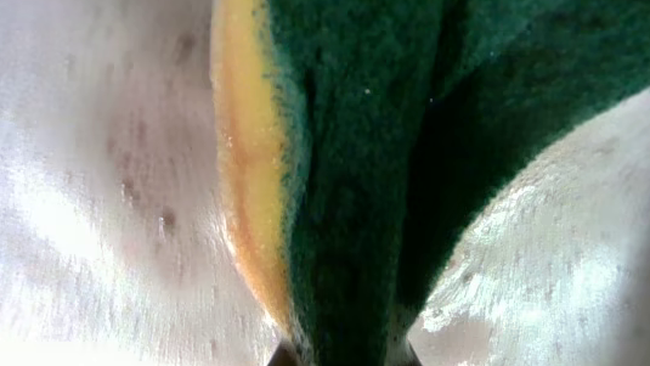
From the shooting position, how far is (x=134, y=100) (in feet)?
0.267

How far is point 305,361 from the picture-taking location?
0.064 m

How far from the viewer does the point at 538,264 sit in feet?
0.303

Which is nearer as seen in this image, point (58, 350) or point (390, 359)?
point (390, 359)

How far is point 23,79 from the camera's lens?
0.083 m

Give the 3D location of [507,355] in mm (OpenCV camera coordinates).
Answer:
(47, 45, 100)

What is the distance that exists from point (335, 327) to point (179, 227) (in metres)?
0.041

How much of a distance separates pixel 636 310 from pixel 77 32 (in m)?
0.145

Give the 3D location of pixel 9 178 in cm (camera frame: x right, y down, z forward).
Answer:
(-6.8, -0.1, 8.8)

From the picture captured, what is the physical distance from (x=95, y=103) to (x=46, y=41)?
1.5 centimetres

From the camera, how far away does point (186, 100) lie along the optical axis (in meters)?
0.079

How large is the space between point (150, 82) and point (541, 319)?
0.347 ft

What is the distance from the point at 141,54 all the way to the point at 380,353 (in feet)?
0.232

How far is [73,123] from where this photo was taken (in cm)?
8.5

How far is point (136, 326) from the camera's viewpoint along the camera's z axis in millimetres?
96

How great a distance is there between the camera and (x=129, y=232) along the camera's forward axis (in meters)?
0.090

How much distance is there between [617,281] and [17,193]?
0.143m

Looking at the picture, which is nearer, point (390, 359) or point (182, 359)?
point (390, 359)

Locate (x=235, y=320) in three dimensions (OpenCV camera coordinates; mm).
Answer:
(-21, 32, 95)

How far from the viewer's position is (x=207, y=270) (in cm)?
9.1
